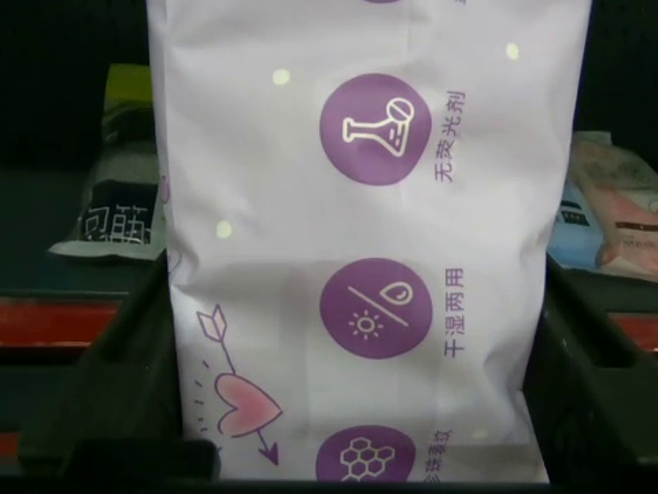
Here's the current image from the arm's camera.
Input: Does the photo show a purple pack?
Output: Yes.
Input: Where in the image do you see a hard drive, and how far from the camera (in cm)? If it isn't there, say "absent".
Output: absent
Input: Depth-wise, pixel (455,303) or pixel (58,206): which comes first? Reply in plain English.
Output: That's pixel (455,303).
